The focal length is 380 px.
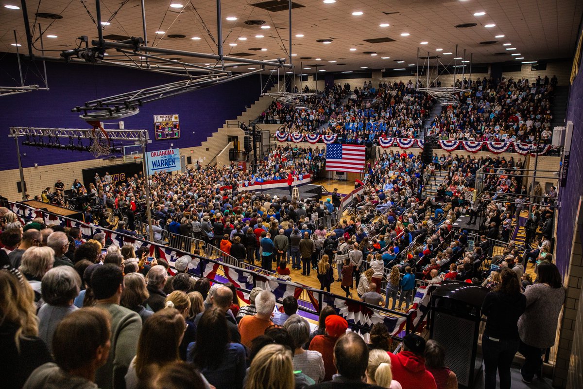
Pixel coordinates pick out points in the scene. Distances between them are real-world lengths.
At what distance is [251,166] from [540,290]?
24.5m

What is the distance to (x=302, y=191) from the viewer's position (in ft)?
66.6

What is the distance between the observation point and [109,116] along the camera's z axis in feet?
18.6

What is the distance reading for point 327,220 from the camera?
15062 millimetres

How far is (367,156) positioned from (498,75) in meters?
10.3

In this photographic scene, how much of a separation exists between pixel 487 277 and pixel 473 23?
902 cm

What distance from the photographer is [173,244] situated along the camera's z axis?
1171cm

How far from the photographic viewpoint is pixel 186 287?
4047mm

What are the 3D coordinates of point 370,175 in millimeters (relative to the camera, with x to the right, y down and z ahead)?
(4610, -1114, 21766)

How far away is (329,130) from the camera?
2666 centimetres

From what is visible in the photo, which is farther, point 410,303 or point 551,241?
point 551,241

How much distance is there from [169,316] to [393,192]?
17.1 m

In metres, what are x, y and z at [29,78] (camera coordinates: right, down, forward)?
(-12.86, -5.71, 18.41)

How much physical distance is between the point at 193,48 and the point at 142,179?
7.61 meters

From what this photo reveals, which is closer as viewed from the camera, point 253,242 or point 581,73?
point 581,73

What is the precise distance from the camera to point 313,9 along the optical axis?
1080 cm

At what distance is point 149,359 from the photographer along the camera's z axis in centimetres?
187

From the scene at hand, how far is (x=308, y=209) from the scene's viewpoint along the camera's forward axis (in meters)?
14.6

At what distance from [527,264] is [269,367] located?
477 inches

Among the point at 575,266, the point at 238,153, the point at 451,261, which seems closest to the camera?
the point at 575,266

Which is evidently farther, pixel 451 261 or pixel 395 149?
pixel 395 149

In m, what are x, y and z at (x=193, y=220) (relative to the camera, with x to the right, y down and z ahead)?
(-3.07, 0.80, 11.71)

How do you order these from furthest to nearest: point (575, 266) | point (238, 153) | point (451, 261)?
point (238, 153) > point (451, 261) > point (575, 266)
